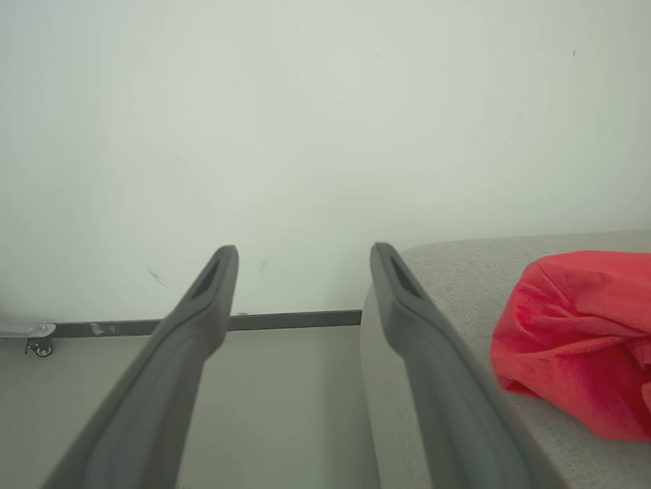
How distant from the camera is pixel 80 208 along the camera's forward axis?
0.66 metres

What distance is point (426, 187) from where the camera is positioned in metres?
0.69

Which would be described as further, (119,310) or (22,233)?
(119,310)

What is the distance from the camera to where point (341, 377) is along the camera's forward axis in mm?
714

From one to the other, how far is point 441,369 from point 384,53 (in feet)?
1.99

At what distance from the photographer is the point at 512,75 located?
595 mm

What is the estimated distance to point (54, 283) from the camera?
2.401 feet

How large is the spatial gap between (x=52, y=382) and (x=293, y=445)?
56.9cm

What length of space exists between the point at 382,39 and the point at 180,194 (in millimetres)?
465

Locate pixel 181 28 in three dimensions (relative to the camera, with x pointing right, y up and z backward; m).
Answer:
(-0.239, 0.361, -0.528)

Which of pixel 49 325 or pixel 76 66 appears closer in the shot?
pixel 76 66

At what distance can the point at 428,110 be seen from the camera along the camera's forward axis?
616 millimetres

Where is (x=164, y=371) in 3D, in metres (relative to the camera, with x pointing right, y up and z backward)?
(-0.032, -0.025, -0.063)

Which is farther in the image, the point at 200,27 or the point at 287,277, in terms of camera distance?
the point at 287,277

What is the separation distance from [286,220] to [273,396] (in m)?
0.36

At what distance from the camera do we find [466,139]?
0.65 metres

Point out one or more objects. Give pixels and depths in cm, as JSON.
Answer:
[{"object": "grey seat", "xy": [462, 271], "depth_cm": 42.3}, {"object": "caster", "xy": [38, 347], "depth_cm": 73.2}, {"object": "black skirting strip", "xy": [286, 320], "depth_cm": 82.7}, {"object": "plain red garment", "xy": [612, 339], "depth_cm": 21.7}]

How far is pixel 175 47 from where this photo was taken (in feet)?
1.77
